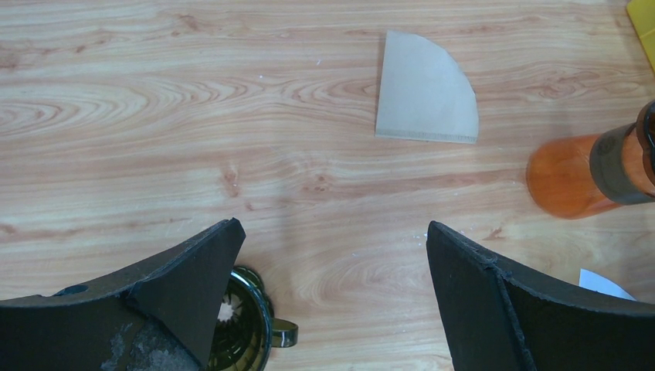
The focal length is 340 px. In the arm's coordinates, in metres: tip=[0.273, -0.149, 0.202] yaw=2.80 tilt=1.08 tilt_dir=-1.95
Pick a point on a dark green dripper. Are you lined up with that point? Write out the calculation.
Dark green dripper: pixel (246, 328)
Going straight down, the gripper lands at: (316, 241)
Gap right in the image ≈ -0.061 m
Gap up in the image ≈ -0.079 m
Image right, in the arm's axes = (cos(yaw), sin(yaw)) = (cos(2.80), sin(2.80)) = (-0.942, 0.335)
Image up, in the arm's axes = (-sin(yaw), cos(yaw)) = (-0.335, -0.942)
Move = gap right × image right + gap up × image up = -0.061 × (-0.942, 0.335) + (-0.079) × (-0.335, -0.942) = (0.084, 0.054) m
Goal = tip + move = (0.273, -0.149) + (0.084, 0.054) = (0.357, -0.095) m
Length of the move = √(0.084² + 0.054²) = 0.100 m
Lined up (within 0.02 m)? 0.100 ≥ 0.02, so no
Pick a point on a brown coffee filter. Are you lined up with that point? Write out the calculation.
Brown coffee filter: pixel (423, 97)
Going straight down, the gripper lands at: (316, 241)
Gap right in the image ≈ 0.111 m
Gap up in the image ≈ 0.152 m
Image right, in the arm's axes = (cos(yaw), sin(yaw)) = (cos(2.80), sin(2.80)) = (-0.942, 0.335)
Image up, in the arm's axes = (-sin(yaw), cos(yaw)) = (-0.335, -0.942)
Move = gap right × image right + gap up × image up = 0.111 × (-0.942, 0.335) + 0.152 × (-0.335, -0.942) = (-0.155, -0.106) m
Goal = tip + move = (0.273, -0.149) + (-0.155, -0.106) = (0.118, -0.255) m
Length of the move = √((-0.155)² + (-0.106)²) = 0.188 m
Lined up (within 0.02 m)? 0.188 ≥ 0.02, so no
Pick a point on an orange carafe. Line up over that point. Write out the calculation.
Orange carafe: pixel (565, 178)
Going straight down, the gripper lands at: (316, 241)
Gap right in the image ≈ 0.240 m
Gap up in the image ≈ 0.062 m
Image right, in the arm's axes = (cos(yaw), sin(yaw)) = (cos(2.80), sin(2.80)) = (-0.942, 0.335)
Image up, in the arm's axes = (-sin(yaw), cos(yaw)) = (-0.335, -0.942)
Move = gap right × image right + gap up × image up = 0.240 × (-0.942, 0.335) + 0.062 × (-0.335, -0.942) = (-0.247, 0.022) m
Goal = tip + move = (0.273, -0.149) + (-0.247, 0.022) = (0.026, -0.127) m
Length of the move = √((-0.247)² + 0.022²) = 0.248 m
Lined up already (within 0.02 m)? 0.248 ≥ 0.02, so no
